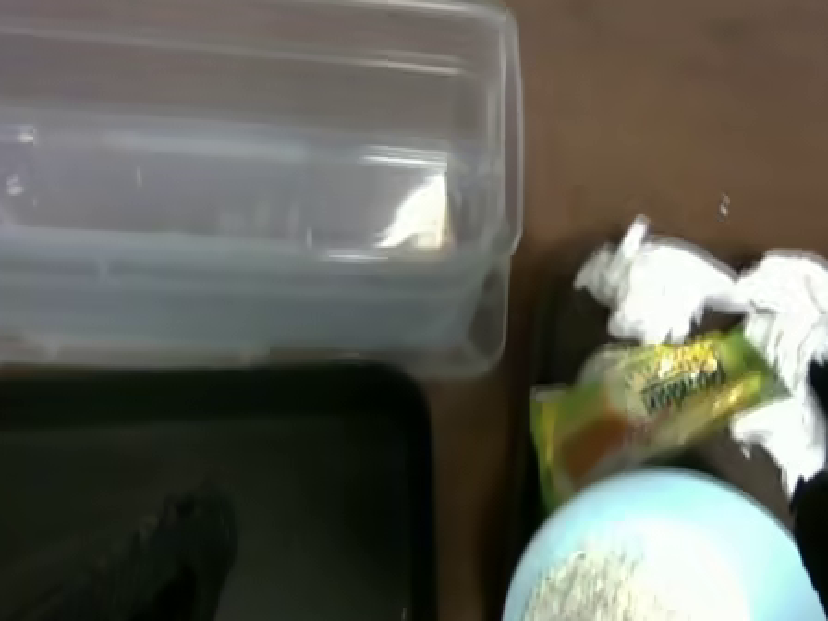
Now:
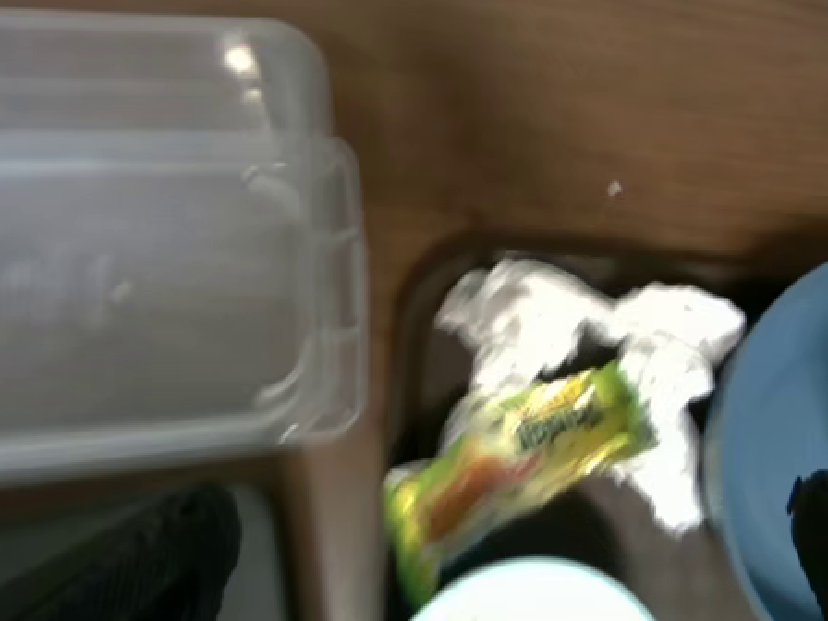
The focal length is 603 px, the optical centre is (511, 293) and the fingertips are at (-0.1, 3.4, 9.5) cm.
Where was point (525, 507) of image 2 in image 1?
[658, 451]
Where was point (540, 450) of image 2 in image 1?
[669, 406]
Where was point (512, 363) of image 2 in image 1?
[642, 321]
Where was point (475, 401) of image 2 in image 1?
[608, 357]
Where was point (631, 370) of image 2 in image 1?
[756, 333]
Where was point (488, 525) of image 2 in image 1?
[620, 471]
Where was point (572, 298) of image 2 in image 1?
[698, 267]
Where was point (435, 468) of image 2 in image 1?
[572, 403]
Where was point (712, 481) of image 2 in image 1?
out of view
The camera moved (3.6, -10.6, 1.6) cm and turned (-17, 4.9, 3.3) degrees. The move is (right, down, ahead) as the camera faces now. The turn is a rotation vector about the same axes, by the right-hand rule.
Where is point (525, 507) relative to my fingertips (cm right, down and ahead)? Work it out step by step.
Same point in image 1: (658, 451)
Lens distortion: small
Corrected for the turn = (658, 451) rotated by (17, -4.9, -3.3) degrees = (604, 261)
Shift in y = 261 − 507 = -246 px
Pixels from centre = 261 − 293 = -32 px
Depth = (focal length × move down − pixels from centre × move ahead) / shift = (603 × (-10.6) − (-32) × 1.6) / (-246) = (-6391.8 − (-51.2)) / (-246) = -6340.6 / (-246) = 25.8 cm
Right of the camera = (x − centre x) × depth / focal length = (525 − 511) × 25.8 / 603 = 0.6 cm
Down from the camera = (y − centre y) × depth / focal length = (507 − 293) × 25.8 / 603 = 9.2 cm
From the fingertips = (right, down, depth) − fingertips = (0.6, 9.2, 25.8) − (-0.1, 3.4, 9.5) = (0.7, 5.8, 16.3) cm
Is that point where the fingertips would close? no
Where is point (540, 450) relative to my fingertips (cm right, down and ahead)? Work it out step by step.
Same point in image 1: (669, 406)
Lens distortion: small
Corrected for the turn = (669, 406) rotated by (17, -4.9, -3.3) degrees = (614, 218)
Shift in y = 218 − 450 = -232 px
Pixels from centre = 218 − 293 = -75 px
Depth = (focal length × move down − pixels from centre × move ahead) / shift = (603 × (-10.6) − (-75) × 1.6) / (-232) = (-6391.8 − (-120)) / (-232) = -6271.8 / (-232) = 27.0 cm
Right of the camera = (x − centre x) × depth / focal length = (540 − 511) × 27.0 / 603 = 1.3 cm
Down from the camera = (y − centre y) × depth / focal length = (450 − 293) × 27.0 / 603 = 7.0 cm
From the fingertips = (right, down, depth) − fingertips = (1.3, 7.0, 27.0) − (-0.1, 3.4, 9.5) = (1.4, 3.6, 17.5) cm
Is that point where the fingertips would close? no
